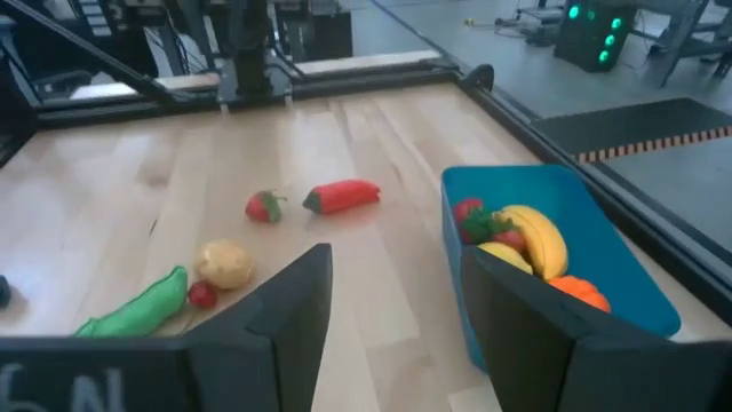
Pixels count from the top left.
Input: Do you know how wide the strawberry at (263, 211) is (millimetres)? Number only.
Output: 34
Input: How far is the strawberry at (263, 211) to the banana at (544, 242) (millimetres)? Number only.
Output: 279
